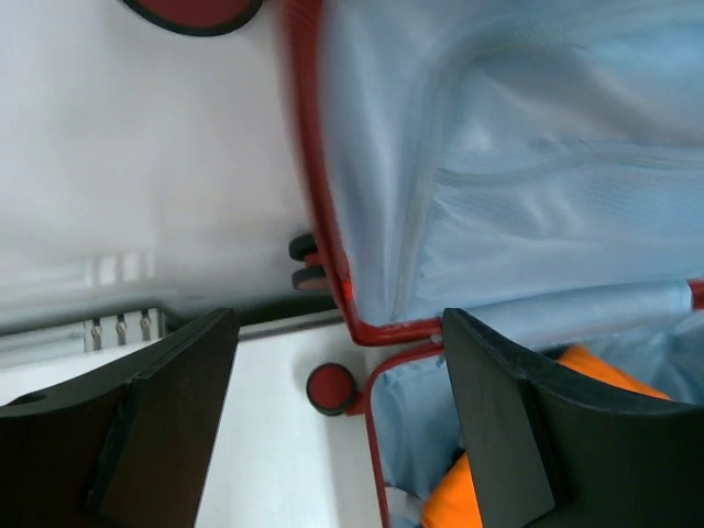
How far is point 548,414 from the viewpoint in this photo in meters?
0.069

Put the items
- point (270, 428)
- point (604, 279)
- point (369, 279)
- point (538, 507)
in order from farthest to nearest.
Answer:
point (270, 428) → point (604, 279) → point (369, 279) → point (538, 507)

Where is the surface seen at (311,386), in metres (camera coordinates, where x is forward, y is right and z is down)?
(0.479, -0.048, 0.130)

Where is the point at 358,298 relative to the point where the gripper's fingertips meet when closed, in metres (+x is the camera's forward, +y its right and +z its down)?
(0.198, 0.008, 0.007)

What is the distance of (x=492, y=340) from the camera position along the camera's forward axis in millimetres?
110

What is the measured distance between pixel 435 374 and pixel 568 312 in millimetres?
160

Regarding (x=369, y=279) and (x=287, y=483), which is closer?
(x=369, y=279)

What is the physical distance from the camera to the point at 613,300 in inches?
17.18

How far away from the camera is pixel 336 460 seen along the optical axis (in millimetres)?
500

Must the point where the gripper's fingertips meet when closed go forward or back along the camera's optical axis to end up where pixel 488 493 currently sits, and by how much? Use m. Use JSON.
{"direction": "back", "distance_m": 0.049}

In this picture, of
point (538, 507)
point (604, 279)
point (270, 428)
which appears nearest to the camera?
point (538, 507)

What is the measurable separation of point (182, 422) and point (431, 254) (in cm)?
21.5

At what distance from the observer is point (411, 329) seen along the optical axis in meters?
0.434

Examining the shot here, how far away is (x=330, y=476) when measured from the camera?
1.622ft

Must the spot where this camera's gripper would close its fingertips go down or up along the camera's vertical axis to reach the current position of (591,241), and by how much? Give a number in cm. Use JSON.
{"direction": "up", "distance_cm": 3.8}

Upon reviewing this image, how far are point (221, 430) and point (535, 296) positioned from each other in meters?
0.384

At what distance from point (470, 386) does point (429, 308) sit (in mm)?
297

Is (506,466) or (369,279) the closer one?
(506,466)

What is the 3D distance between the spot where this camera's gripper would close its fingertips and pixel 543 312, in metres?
0.349

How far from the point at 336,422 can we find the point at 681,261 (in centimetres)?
39.1

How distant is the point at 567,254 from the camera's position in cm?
33.8

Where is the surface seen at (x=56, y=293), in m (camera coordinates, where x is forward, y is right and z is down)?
(0.455, -0.319, 0.024)

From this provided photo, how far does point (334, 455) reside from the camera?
1.646ft

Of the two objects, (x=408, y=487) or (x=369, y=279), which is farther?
(x=408, y=487)

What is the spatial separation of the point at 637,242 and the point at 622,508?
33.6 centimetres

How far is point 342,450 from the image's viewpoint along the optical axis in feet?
1.653

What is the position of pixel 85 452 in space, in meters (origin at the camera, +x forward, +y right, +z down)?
(0.068, -0.043, 0.029)
